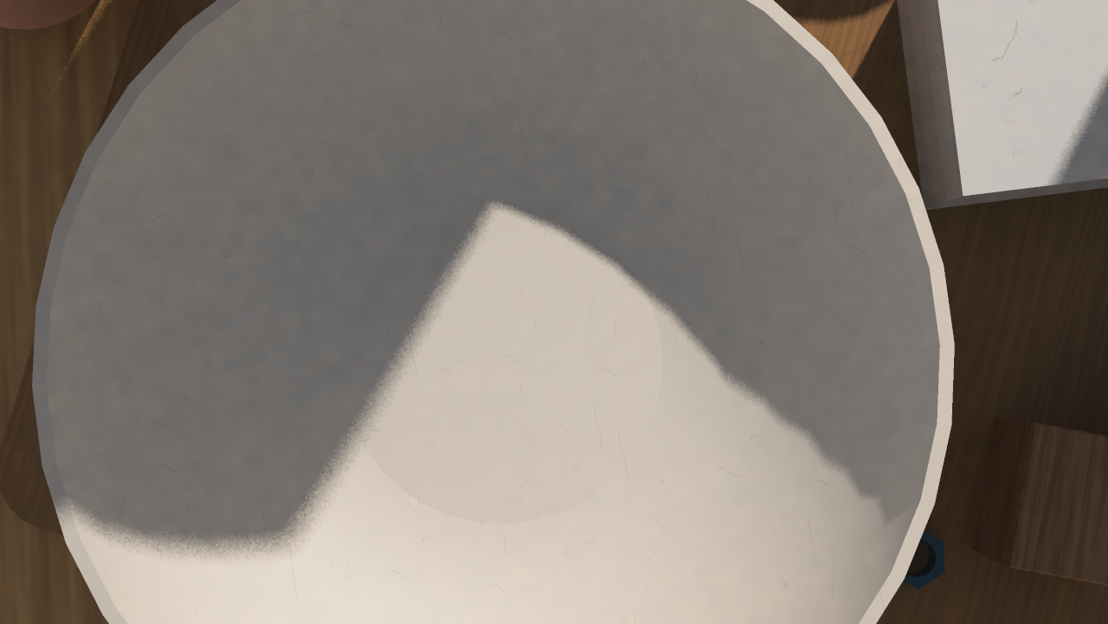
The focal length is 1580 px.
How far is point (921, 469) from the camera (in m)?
0.327
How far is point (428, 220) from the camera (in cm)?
37.6
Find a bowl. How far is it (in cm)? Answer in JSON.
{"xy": [493, 323], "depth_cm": 37.5}
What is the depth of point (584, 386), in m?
0.375
